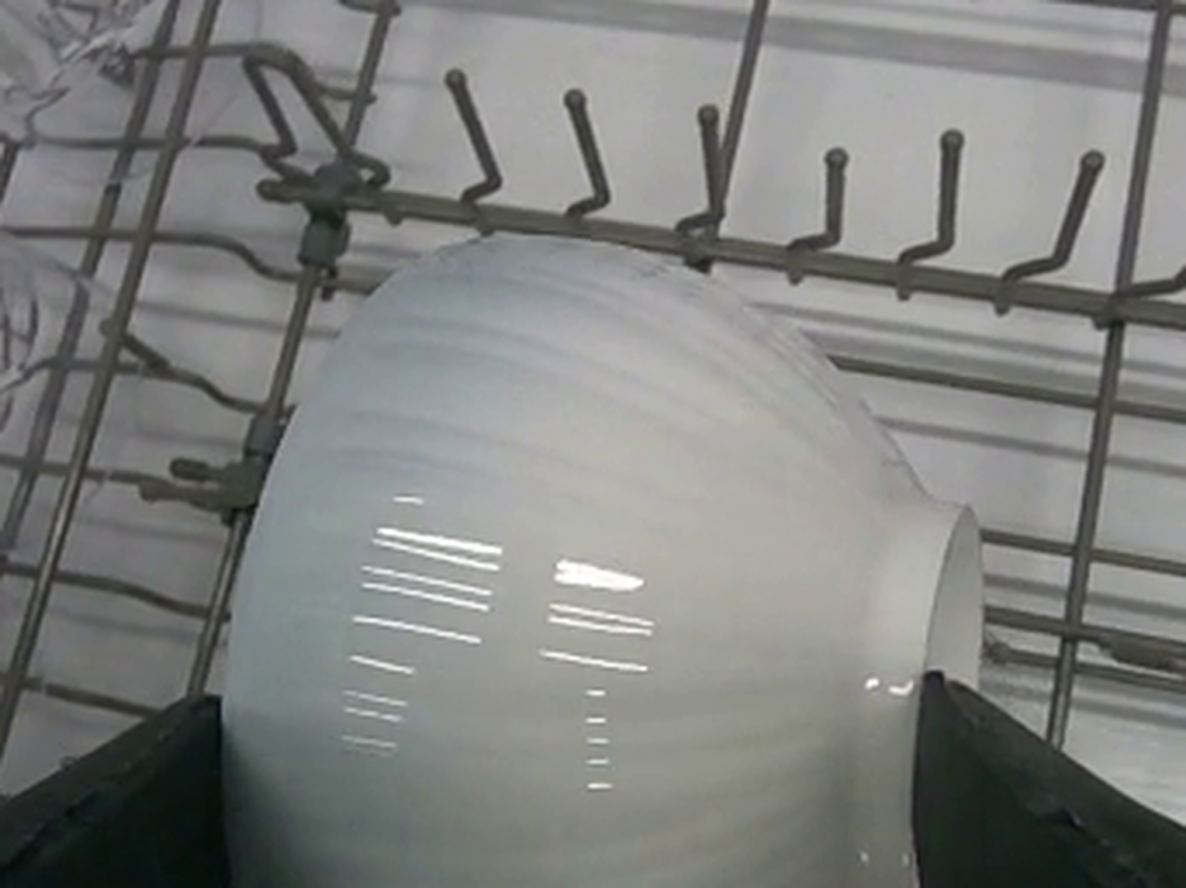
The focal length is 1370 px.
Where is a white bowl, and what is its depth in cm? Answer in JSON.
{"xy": [599, 596], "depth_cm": 13.6}
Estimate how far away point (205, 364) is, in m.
0.413
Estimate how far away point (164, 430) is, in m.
0.408
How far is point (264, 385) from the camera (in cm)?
40.8
